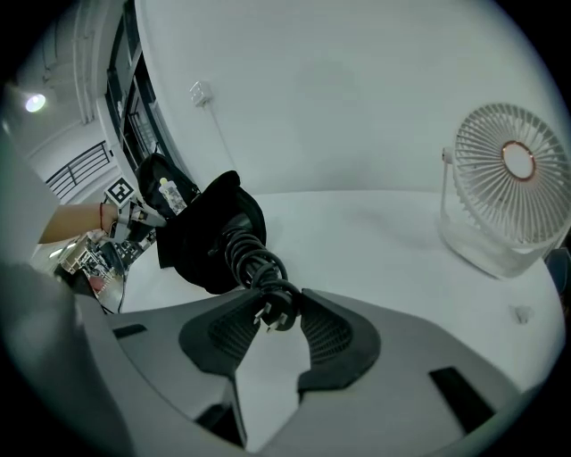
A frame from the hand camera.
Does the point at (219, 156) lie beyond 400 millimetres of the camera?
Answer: Yes.
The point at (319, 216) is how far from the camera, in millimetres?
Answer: 270 millimetres.
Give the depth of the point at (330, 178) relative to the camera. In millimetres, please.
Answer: 421 millimetres.
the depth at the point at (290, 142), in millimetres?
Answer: 406 millimetres.
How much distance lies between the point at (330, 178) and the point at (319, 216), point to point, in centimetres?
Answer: 22.1 centimetres.
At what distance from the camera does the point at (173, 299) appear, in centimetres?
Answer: 20.6 centimetres.
